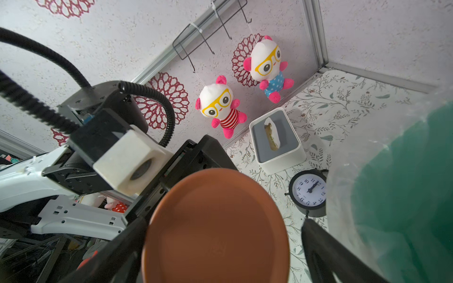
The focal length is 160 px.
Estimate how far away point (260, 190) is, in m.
0.09
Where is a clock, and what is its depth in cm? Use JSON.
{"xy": [307, 184], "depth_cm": 36.5}
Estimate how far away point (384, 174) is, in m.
0.13
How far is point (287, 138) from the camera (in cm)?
43.7
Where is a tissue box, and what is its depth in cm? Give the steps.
Position in the image: (274, 161)
Endpoints: (255, 149), (295, 132)
Size in pixels = √((295 − 255)² + (149 − 132)²) = 43 px
Actual size ≈ 12.3 cm
Depth = focal length × actual size / size in pixels = 160 × 12.3 / 43 = 45.8 cm
